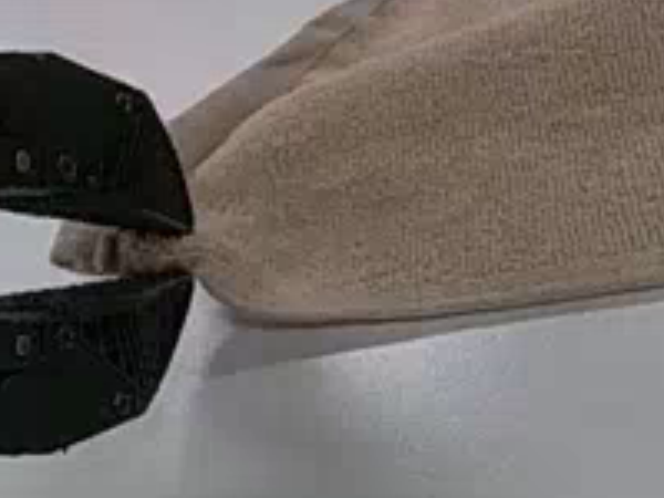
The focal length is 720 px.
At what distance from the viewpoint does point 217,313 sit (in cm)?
22.1

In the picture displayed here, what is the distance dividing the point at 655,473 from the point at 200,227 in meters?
0.151

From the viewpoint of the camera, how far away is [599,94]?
19.0cm

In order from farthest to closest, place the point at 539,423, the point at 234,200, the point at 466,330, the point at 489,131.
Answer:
the point at 234,200 > the point at 489,131 > the point at 466,330 > the point at 539,423

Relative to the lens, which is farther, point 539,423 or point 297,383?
point 297,383

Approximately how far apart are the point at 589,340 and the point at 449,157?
0.071 meters

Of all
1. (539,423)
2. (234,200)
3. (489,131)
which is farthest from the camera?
(234,200)

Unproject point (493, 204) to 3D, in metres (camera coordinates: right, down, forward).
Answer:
(0.044, -0.012, 0.192)

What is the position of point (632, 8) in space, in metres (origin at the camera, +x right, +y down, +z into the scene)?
(0.083, -0.067, 0.189)

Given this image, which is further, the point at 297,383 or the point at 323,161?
the point at 323,161

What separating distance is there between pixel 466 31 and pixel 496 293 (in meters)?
0.085

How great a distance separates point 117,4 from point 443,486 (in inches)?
16.03

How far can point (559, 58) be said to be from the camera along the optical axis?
0.196m

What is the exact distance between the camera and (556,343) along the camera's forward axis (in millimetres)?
162

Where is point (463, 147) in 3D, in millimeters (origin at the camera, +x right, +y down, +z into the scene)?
(38, -29, 204)

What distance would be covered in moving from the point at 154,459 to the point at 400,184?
0.325 ft

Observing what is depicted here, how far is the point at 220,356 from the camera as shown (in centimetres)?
20.8

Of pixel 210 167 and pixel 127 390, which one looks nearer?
pixel 127 390

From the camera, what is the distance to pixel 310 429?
177mm

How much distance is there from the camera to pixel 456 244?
0.189 metres

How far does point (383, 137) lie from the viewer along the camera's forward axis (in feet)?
0.701

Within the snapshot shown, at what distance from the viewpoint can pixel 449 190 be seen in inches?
7.89

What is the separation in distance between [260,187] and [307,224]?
0.067ft
